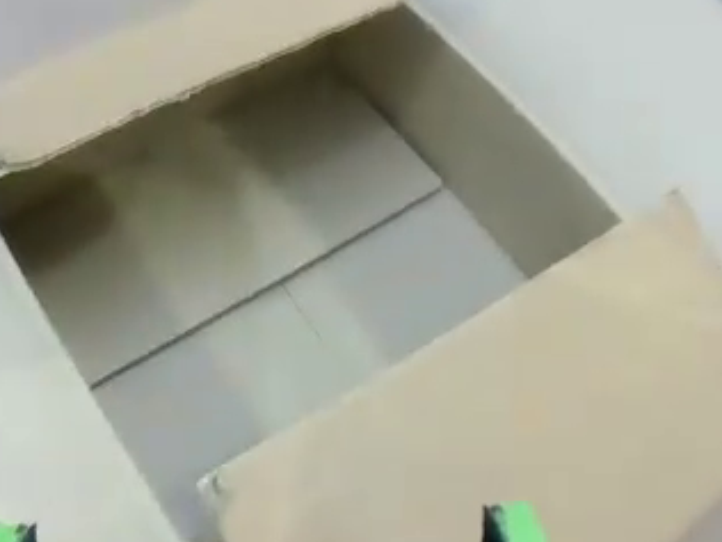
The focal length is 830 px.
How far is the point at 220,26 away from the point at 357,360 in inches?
7.39

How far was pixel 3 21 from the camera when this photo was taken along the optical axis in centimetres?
53.5

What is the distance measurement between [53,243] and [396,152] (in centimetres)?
21.5

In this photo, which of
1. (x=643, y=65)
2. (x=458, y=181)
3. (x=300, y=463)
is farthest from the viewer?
(x=458, y=181)

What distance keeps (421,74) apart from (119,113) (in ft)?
0.698

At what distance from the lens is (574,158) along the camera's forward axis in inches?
15.87

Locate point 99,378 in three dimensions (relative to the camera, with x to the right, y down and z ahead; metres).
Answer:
(-0.135, 0.056, 0.411)

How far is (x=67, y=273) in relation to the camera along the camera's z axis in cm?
43.9

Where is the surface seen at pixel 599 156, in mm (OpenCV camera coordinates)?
(121, -57, 402)

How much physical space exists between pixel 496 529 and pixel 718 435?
0.231 meters

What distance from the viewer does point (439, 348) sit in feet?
0.969

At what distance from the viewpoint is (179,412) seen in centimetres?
41.3

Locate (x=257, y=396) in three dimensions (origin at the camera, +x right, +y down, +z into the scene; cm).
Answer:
(-5.3, 6.5, 42.4)

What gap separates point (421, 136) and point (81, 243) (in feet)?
0.701

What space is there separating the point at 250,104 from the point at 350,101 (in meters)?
0.065

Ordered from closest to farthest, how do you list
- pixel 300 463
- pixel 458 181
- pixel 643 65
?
1. pixel 300 463
2. pixel 643 65
3. pixel 458 181

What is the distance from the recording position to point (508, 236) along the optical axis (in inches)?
18.85

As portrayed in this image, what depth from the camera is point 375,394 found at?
285 millimetres

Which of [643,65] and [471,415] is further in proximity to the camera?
[643,65]

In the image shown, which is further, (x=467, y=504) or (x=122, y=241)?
(x=122, y=241)

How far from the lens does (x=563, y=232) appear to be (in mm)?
435

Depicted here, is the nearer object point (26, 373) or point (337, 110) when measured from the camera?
point (26, 373)

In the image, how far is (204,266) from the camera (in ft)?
1.486
